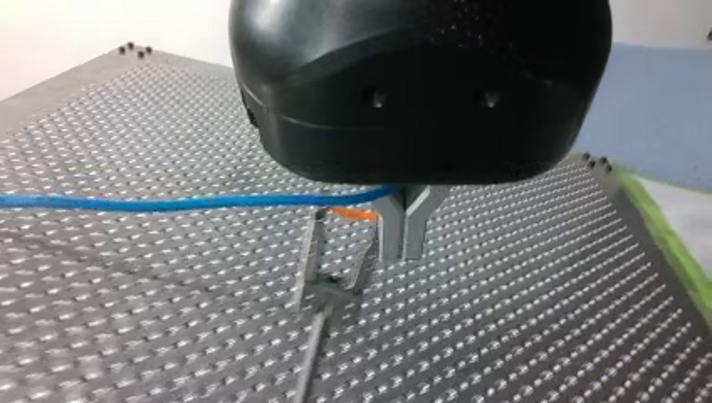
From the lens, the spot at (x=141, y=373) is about 32.0 cm away.
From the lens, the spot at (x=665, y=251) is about 62.8 cm away.
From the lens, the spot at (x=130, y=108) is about 64.2 cm away.
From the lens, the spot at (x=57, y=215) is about 43.2 cm away.
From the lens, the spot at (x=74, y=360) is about 31.7 cm away.
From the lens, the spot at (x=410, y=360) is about 37.8 cm away.
